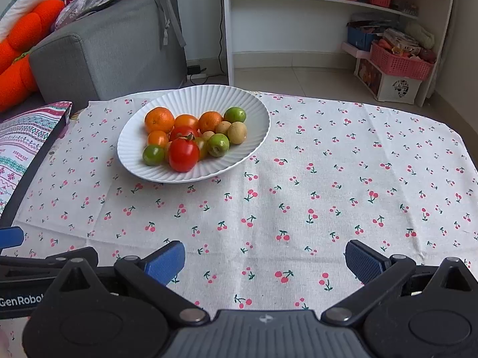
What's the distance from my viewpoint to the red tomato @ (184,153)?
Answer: It's roughly 25.9 centimetres from the lens.
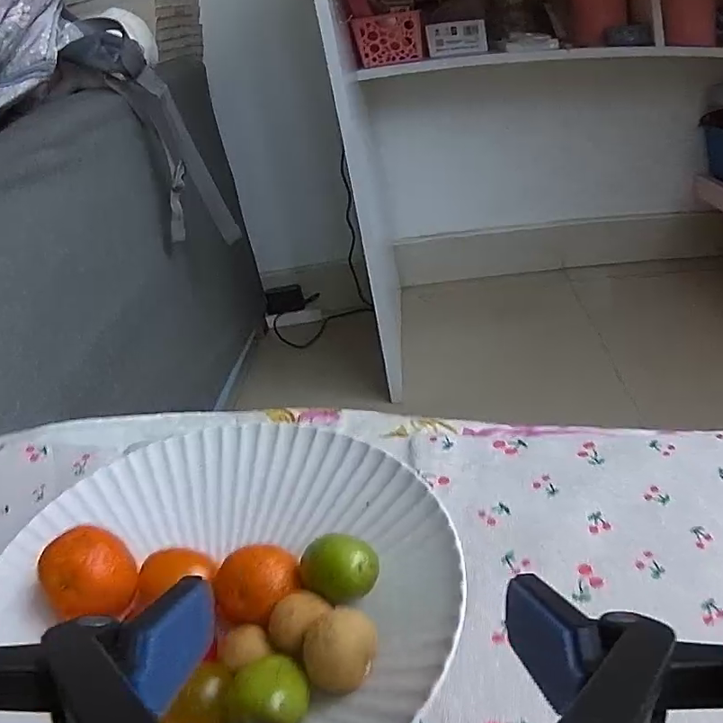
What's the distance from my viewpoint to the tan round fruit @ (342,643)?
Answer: It's roughly 20.7 centimetres from the lens.
